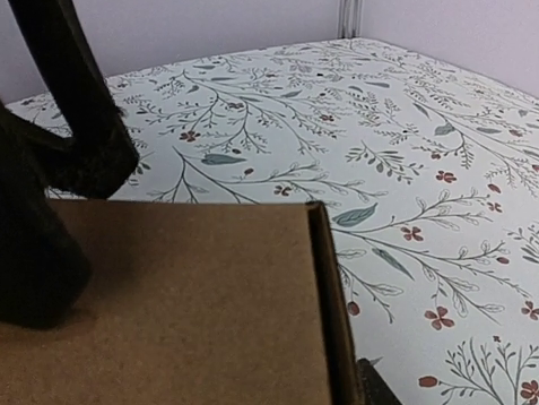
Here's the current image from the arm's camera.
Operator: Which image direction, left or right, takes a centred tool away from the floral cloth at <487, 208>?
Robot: Left
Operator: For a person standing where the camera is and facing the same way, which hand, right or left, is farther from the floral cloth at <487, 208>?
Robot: Left
